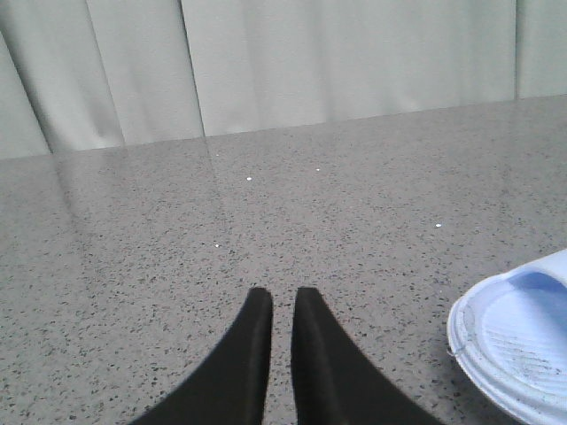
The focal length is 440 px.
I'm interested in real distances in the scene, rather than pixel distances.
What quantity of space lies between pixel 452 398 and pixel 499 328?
0.120ft

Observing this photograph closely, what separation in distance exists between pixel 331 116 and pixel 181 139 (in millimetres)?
225

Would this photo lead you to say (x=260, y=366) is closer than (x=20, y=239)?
Yes

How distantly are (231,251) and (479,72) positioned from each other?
0.464 metres

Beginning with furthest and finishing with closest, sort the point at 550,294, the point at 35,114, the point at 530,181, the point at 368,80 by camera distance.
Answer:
the point at 35,114 → the point at 368,80 → the point at 530,181 → the point at 550,294

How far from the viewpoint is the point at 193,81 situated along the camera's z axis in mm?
614

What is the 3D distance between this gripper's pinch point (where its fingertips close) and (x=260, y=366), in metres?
0.040

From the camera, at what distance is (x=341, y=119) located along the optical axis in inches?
25.09

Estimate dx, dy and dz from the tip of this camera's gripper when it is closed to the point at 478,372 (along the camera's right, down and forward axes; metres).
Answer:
(0.075, 0.035, 0.053)

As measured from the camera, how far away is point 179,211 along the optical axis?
40.7 centimetres

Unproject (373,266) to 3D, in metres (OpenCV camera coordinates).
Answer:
(0.058, 0.046, 0.285)

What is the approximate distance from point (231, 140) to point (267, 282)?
0.354 meters

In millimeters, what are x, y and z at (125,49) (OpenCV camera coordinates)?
(-216, -199, 600)

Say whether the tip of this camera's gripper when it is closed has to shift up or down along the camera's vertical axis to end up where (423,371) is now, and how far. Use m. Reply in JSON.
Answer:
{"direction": "down", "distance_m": 0.048}

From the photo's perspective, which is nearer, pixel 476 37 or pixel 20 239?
pixel 20 239

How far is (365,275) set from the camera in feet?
0.904

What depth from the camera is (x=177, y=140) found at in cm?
64.3

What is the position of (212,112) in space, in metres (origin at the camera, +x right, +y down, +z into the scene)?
(-0.103, -0.119, 0.628)

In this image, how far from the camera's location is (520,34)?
57.7 centimetres

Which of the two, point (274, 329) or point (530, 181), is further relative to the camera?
point (530, 181)

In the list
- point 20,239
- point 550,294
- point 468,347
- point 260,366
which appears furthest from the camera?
point 20,239

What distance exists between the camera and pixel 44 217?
43.6 centimetres

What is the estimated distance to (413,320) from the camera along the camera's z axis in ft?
0.766

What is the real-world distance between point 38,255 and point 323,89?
16.32 inches

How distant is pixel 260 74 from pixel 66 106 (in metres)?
0.291

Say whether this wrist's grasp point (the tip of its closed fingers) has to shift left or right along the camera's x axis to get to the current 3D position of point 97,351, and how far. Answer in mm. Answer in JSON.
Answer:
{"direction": "left", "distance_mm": 104}

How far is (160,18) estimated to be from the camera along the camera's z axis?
0.583 meters
